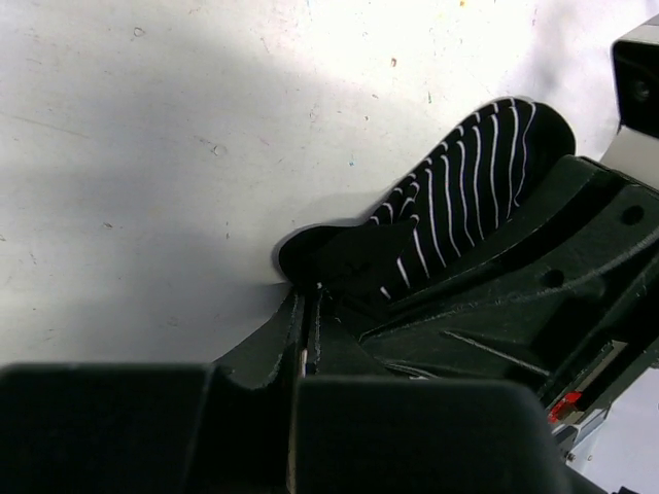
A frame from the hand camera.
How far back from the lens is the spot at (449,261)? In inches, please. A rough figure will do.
Approx. 8 in
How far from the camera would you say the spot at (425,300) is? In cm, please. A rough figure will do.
Approx. 17 cm
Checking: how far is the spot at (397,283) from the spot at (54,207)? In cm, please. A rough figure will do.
Approx. 13 cm
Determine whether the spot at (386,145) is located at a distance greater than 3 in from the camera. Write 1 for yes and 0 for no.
1
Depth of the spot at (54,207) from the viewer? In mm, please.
Approx. 97 mm
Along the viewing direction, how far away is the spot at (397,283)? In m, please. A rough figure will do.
Approx. 0.18 m
